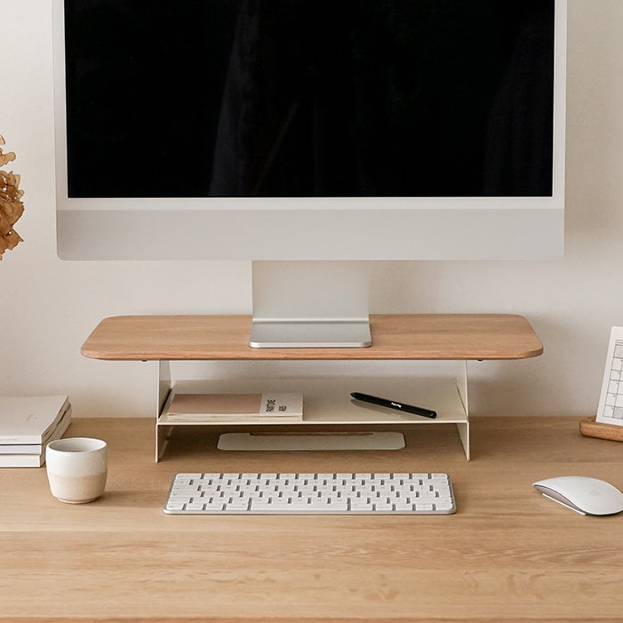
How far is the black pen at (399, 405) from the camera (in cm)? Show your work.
Edge pixels: (349, 395), (437, 416)
Real span across the view ≈ 13.6 cm
Span in pixels = sqrt((437 - 349)^2 + (416 - 395)^2) = 90 px
Focal length ≈ 1000 px
Distance = focal length * real span / span in pixels = 1000 * 13.6 / 90 = 151.1 cm
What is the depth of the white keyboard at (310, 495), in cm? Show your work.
Edge pixels: (168, 493), (453, 493)
Real span across the view ≈ 36.2 cm
Span in pixels = 453 - 168 = 285 px
Distance = focal length * real span / span in pixels = 1000 * 36.2 / 285 = 127.0 cm
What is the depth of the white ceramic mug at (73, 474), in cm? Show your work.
Edge pixels: (76, 437), (76, 504)
Real span across the view ≈ 8.5 cm
Span in pixels = 504 - 437 = 67 px
Distance = focal length * real span / span in pixels = 1000 * 8.5 / 67 = 126.9 cm
